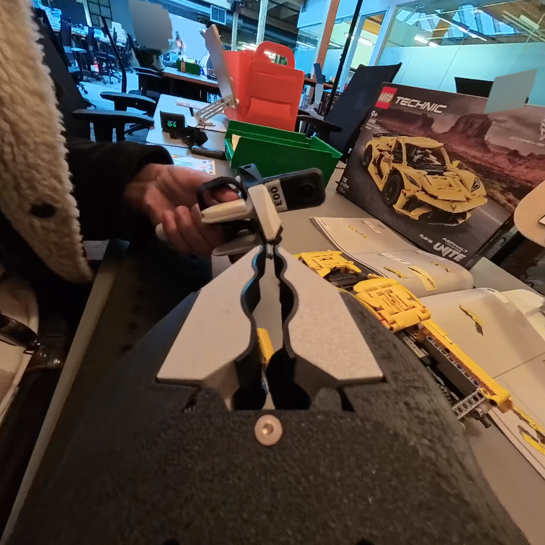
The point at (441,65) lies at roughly 3.735 m from the camera.
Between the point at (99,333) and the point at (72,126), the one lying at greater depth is the point at (72,126).
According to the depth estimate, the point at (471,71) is 3.400 m from the camera.
